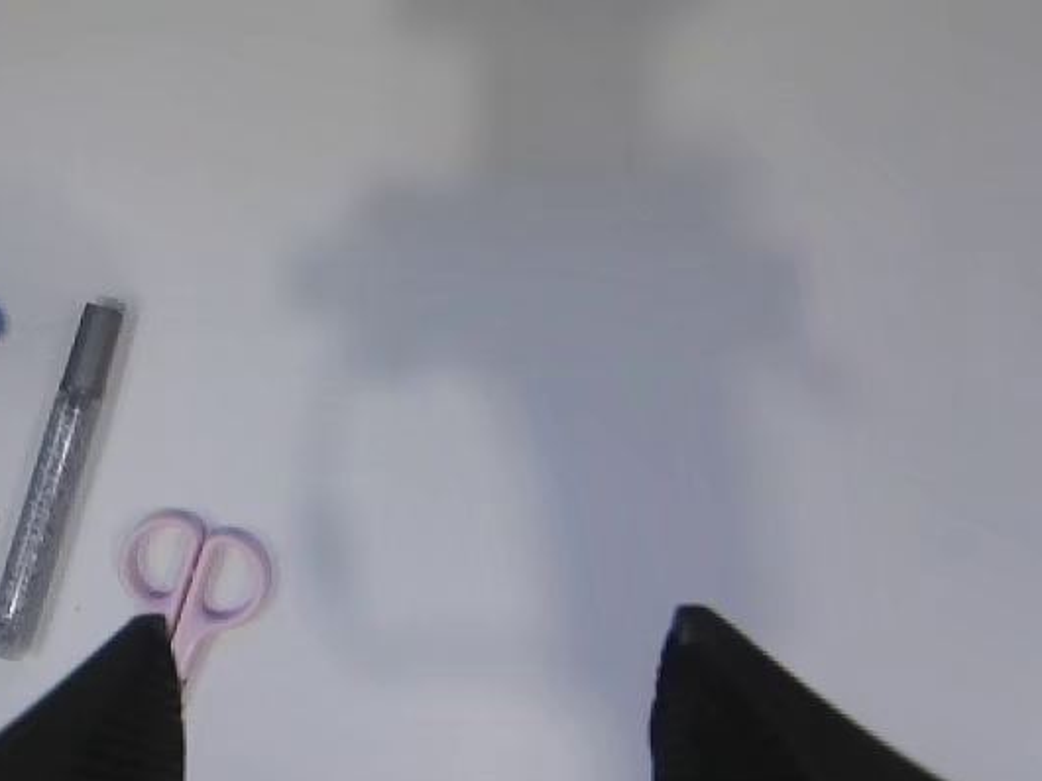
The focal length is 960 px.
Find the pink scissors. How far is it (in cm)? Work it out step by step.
Position in the image: (195, 620)
Opposite edges: (133, 531), (232, 626)
Span in the image = √((232 − 133)² + (626 − 531)²) = 137 px
Actual span ≈ 4.9 cm
Distance = focal length × actual span / span in the image = 960 × 4.9 / 137 = 34.3 cm
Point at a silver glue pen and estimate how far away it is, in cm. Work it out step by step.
Position in the image: (73, 418)
Opposite edges: (5, 657), (106, 303)
Span in the image = √((106 − 5)² + (657 − 303)²) = 368 px
Actual span ≈ 12.9 cm
Distance = focal length × actual span / span in the image = 960 × 12.9 / 368 = 33.7 cm
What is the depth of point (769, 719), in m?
0.090
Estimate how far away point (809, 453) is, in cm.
32.5
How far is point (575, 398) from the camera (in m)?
0.333
